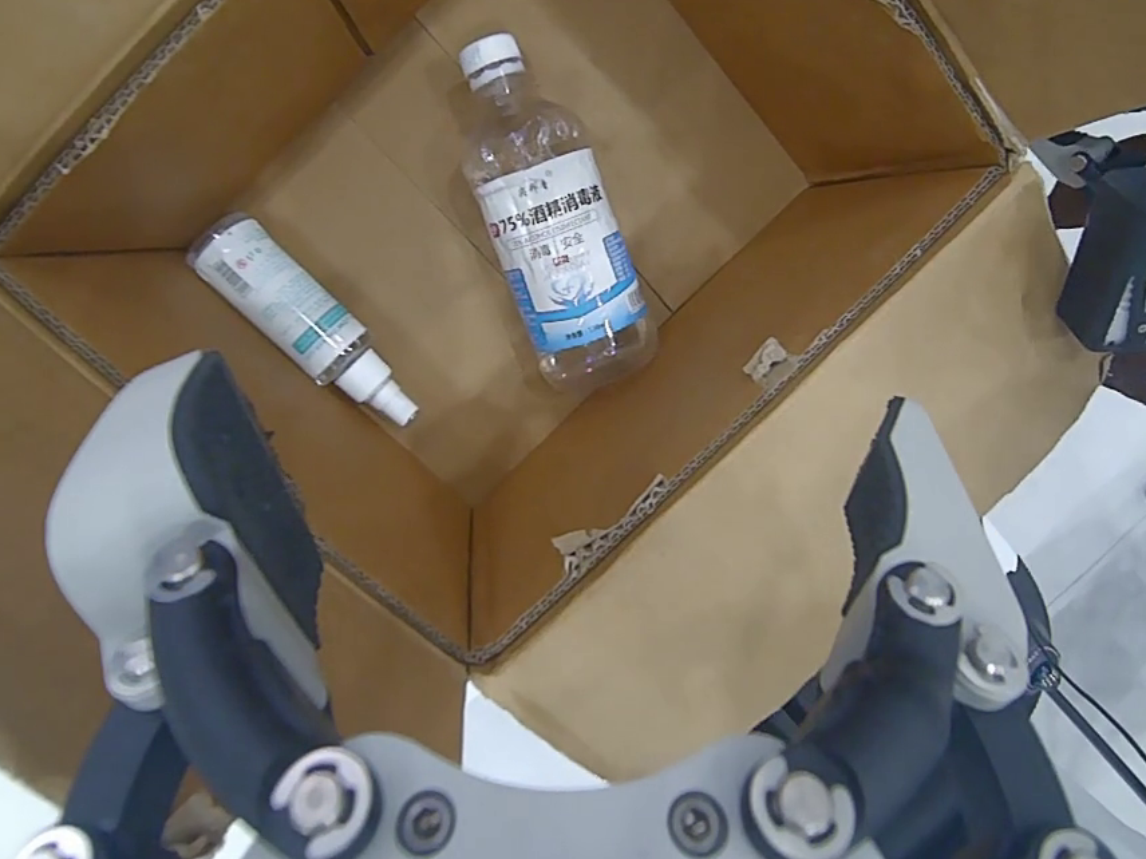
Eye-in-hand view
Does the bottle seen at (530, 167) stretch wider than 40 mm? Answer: yes
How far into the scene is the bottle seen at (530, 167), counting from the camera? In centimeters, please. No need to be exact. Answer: Measured from the camera, the bottle seen at (530, 167) is 31 cm away.
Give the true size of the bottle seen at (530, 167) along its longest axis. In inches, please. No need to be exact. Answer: Measured along its longest side, the bottle seen at (530, 167) is about 7 in.
